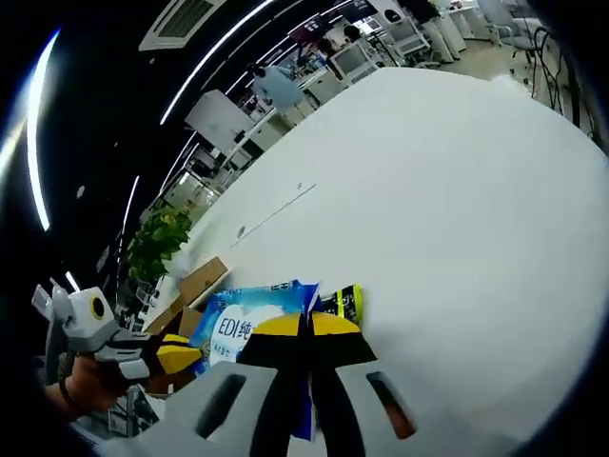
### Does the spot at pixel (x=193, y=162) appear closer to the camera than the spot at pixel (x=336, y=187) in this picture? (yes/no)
No.

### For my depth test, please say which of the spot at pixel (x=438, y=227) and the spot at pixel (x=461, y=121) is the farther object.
spot at pixel (x=461, y=121)

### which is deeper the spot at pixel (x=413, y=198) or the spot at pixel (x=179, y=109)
spot at pixel (x=179, y=109)

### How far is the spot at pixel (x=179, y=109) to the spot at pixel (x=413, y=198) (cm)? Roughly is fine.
570

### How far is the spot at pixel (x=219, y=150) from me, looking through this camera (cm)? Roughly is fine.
513

